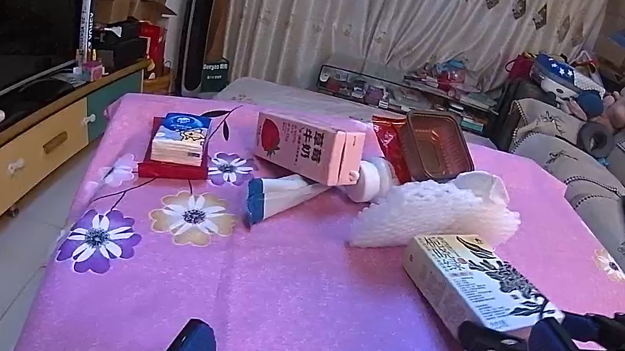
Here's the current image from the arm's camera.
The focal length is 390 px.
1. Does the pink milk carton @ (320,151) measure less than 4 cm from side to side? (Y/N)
N
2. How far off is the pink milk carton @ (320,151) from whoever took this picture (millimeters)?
~339 mm
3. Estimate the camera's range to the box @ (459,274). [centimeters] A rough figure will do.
~28 cm
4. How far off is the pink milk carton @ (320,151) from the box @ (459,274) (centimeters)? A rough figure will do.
~16 cm
